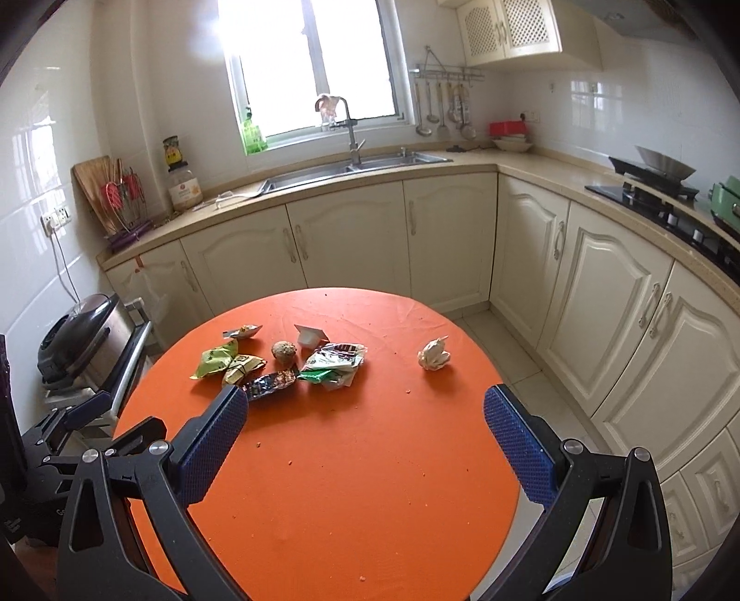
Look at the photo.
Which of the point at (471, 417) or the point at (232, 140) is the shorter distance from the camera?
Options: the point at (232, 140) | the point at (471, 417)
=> the point at (471, 417)
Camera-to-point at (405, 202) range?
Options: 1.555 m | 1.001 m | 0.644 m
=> 1.001 m
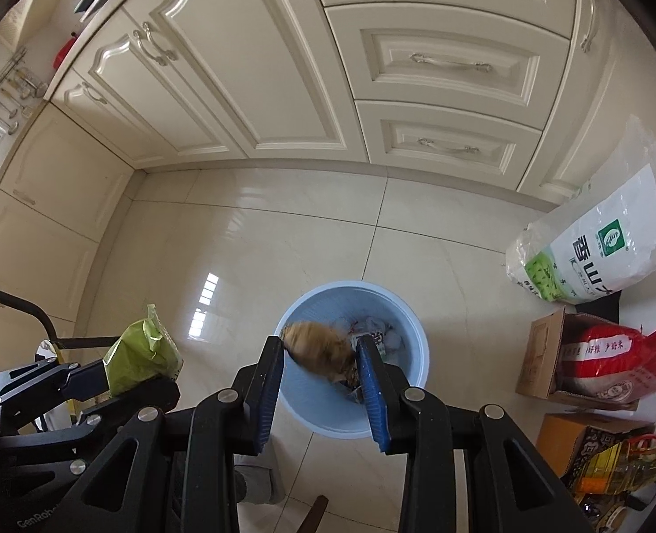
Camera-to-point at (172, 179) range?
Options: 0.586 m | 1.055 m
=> 1.055 m
